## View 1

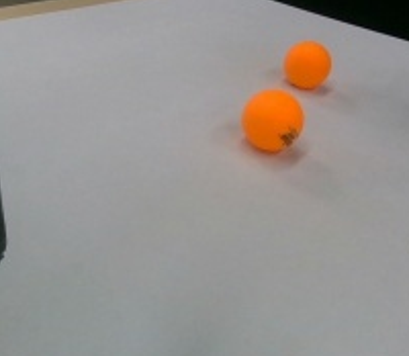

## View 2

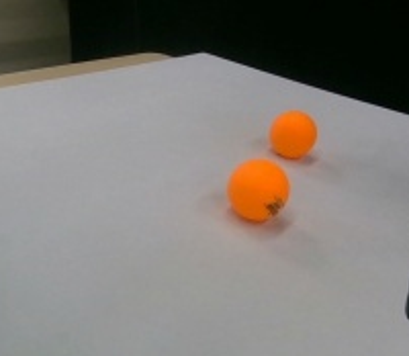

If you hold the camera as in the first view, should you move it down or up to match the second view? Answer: Up
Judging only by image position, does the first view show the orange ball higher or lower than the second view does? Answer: Higher
